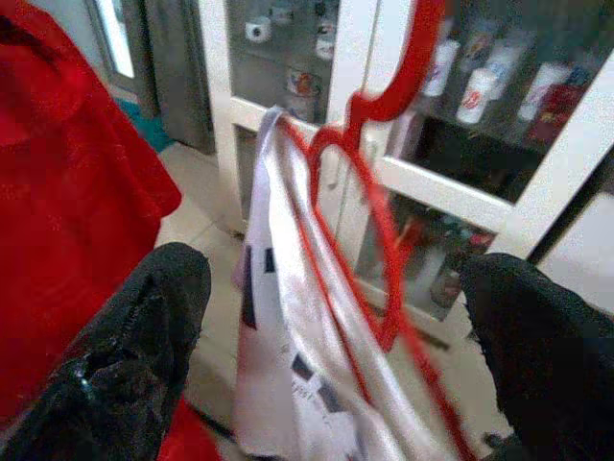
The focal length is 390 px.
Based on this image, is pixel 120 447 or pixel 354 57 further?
pixel 354 57

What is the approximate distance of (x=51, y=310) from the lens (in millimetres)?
297

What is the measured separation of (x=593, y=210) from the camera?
632mm

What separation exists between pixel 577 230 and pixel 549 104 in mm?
220

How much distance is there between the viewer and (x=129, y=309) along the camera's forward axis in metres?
0.07

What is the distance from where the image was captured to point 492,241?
2.554 feet

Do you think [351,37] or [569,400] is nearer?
[569,400]

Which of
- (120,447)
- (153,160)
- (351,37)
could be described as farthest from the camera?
(351,37)

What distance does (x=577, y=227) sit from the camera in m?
0.66

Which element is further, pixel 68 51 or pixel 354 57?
pixel 354 57

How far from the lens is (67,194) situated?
0.31m

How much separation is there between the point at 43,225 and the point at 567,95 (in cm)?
72.1

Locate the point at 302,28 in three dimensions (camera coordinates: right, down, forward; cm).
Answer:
(-1.0, -44.7, 87.3)

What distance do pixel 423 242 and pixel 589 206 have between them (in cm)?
38.5

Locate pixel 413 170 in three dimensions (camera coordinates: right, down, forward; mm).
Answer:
(210, -111, 767)

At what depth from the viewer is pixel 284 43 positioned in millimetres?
891

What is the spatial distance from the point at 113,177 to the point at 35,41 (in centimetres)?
14.0

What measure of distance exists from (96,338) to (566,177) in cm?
71.1

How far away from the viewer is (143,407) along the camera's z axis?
0.215ft

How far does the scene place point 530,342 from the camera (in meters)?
0.08

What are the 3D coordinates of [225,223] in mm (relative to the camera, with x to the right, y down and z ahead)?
(-254, -12, 1217)

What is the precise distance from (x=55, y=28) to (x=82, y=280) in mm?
195

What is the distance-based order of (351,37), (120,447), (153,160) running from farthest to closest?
1. (351,37)
2. (153,160)
3. (120,447)
